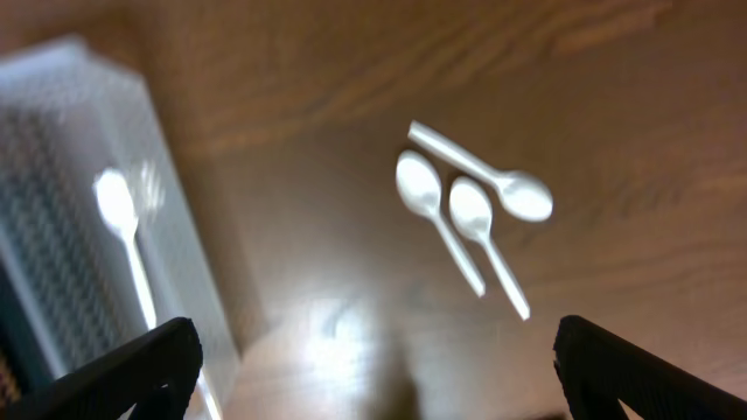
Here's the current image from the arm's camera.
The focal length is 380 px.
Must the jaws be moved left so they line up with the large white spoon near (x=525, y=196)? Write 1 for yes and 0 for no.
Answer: 0
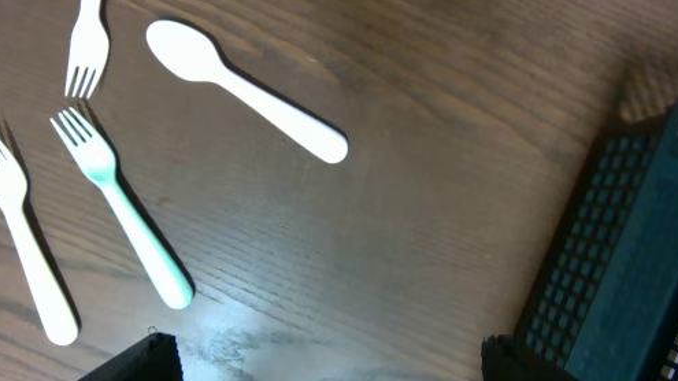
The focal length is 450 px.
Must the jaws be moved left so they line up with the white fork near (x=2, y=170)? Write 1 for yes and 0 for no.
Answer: 1
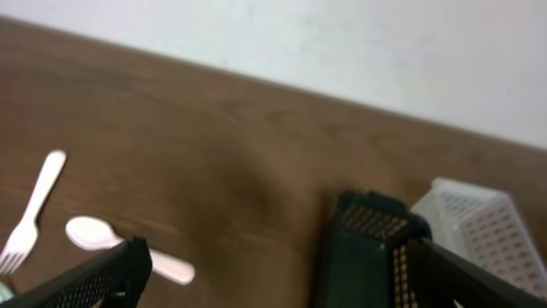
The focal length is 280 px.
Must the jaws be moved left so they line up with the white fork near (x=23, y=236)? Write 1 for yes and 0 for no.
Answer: 1
